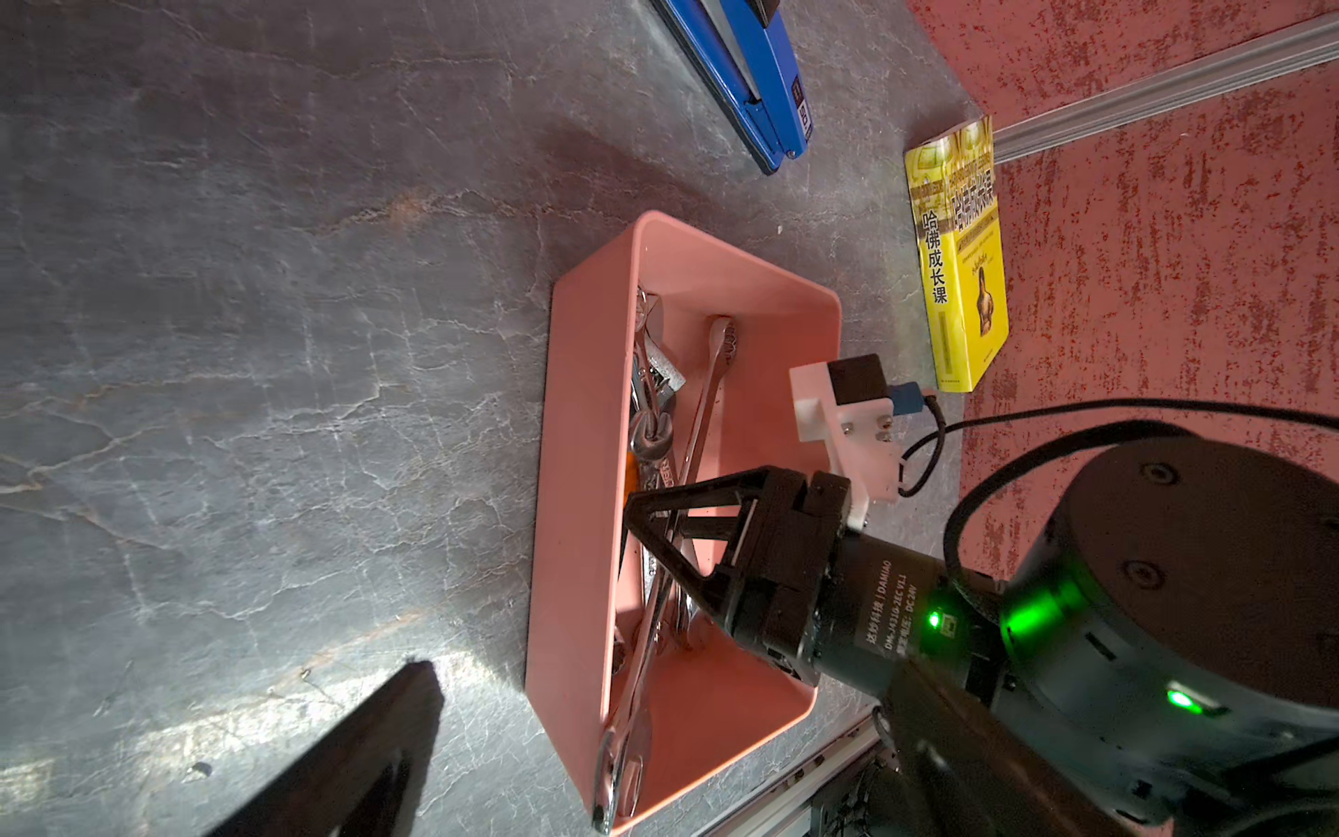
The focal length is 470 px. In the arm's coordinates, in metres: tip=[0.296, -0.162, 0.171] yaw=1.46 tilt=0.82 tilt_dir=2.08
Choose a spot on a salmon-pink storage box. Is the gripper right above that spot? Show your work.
Salmon-pink storage box: pixel (722, 702)
Spot straight below the gripper: (432, 523)
Gap right in the picture: about 0.139 m
Gap up in the picture: about -0.109 m
Picture right, in the arm's axes = (cos(yaw), sin(yaw)) = (cos(1.46), sin(1.46)) = (0.111, 0.994)
Picture up, in the arm's axes = (-sin(yaw), cos(yaw)) = (-0.994, 0.111)
Move = gap right * picture right + gap up * picture up = 0.139 * (0.111, 0.994) + (-0.109) * (-0.994, 0.111) = (0.124, 0.126) m
Target = tip + move = (0.296, -0.162) + (0.124, 0.126) = (0.420, -0.036) m
Distance to move = sqrt(0.124^2 + 0.126^2) = 0.177 m
Lined up (within 0.02 m)? 0.177 >= 0.02, so no
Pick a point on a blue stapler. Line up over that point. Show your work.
Blue stapler: pixel (732, 36)
Spot straight below the gripper: (432, 523)
Gap right in the picture: about 0.170 m
Gap up in the picture: about 0.268 m
Picture right, in the arm's axes = (cos(yaw), sin(yaw)) = (cos(1.46), sin(1.46)) = (0.111, 0.994)
Picture up, in the arm's axes = (-sin(yaw), cos(yaw)) = (-0.994, 0.111)
Move = gap right * picture right + gap up * picture up = 0.170 * (0.111, 0.994) + 0.268 * (-0.994, 0.111) = (-0.248, 0.199) m
Target = tip + move = (0.296, -0.162) + (-0.248, 0.199) = (0.048, 0.037) m
Distance to move = sqrt((-0.248)^2 + 0.199^2) = 0.318 m
Lined up to begin with (within 0.02 m)? 0.318 >= 0.02, so no
